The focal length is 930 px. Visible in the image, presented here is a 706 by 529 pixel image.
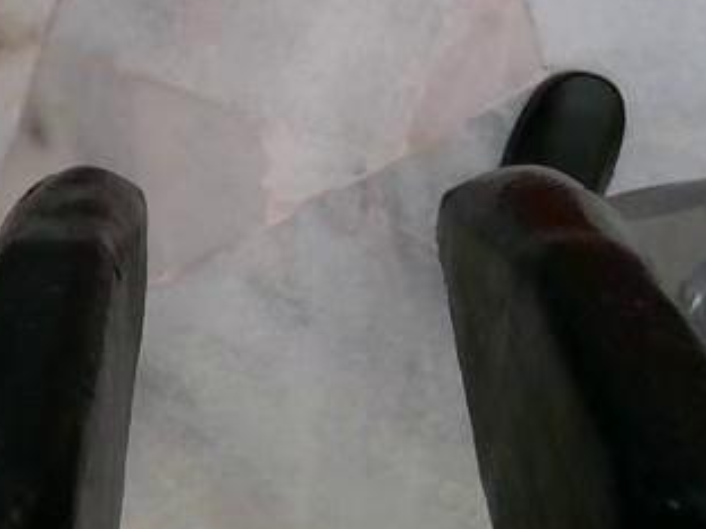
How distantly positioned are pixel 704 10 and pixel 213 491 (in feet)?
1.586

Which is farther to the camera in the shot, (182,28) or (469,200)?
(182,28)

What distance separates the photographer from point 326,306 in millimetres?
669

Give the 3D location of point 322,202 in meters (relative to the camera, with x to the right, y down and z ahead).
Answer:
(-0.022, -0.044, 0.652)

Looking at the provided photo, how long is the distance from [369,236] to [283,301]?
78mm

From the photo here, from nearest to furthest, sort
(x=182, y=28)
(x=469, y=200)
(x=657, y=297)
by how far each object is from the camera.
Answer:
(x=657, y=297) < (x=469, y=200) < (x=182, y=28)

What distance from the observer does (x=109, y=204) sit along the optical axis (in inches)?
3.35

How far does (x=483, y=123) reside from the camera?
2.093 ft

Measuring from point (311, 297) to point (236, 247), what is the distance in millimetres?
64

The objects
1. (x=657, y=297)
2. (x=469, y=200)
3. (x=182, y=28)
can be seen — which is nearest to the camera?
(x=657, y=297)

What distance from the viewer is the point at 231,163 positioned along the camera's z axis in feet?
2.121

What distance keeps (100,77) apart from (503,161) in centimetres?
28.9

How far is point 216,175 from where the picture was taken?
0.648 metres

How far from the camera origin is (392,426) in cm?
68.9

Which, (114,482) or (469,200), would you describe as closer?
(114,482)

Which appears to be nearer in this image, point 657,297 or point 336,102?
point 657,297

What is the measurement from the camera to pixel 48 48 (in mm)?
631

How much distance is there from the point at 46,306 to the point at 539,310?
38mm

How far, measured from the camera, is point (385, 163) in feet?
2.119

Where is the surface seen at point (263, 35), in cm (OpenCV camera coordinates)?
(-6.2, -16.0, 62.5)

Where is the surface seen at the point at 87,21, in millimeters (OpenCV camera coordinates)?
(-190, -173, 625)

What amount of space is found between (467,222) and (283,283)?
0.574m

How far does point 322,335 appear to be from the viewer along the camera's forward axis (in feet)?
2.212
